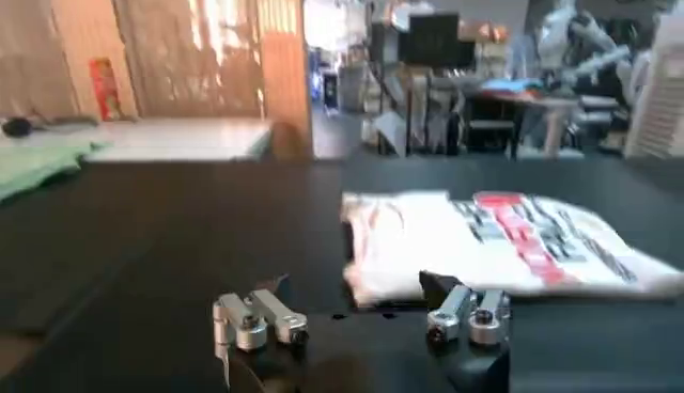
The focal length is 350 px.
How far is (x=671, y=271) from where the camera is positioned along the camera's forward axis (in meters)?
0.333

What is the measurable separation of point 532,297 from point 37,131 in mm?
1388

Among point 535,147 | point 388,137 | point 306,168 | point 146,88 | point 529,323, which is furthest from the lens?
point 388,137

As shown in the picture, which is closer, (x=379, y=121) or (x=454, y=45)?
(x=454, y=45)

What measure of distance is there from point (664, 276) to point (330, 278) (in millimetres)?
316

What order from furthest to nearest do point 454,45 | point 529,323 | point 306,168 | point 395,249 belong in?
point 454,45, point 306,168, point 395,249, point 529,323

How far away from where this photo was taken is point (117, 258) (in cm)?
40.7

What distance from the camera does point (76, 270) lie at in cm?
38.4

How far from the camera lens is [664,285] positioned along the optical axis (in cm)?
32.2

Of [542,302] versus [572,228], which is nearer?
[542,302]

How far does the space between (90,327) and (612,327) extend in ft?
1.454

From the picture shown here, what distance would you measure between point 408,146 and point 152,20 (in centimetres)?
280.5

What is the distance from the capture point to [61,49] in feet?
5.071

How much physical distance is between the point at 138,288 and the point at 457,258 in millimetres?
320

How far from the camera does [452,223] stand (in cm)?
40.2

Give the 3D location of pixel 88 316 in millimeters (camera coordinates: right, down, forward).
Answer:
(-226, 108, 315)

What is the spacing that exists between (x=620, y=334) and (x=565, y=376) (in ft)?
0.262

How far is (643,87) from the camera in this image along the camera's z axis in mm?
1501

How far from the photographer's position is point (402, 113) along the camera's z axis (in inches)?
155.19

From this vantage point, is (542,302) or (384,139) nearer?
(542,302)

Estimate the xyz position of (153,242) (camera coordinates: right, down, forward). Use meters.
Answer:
(-0.234, 0.058, 0.441)

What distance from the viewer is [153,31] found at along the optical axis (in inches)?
52.57

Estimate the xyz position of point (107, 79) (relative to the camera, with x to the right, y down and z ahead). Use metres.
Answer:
(-0.820, -0.414, 1.236)
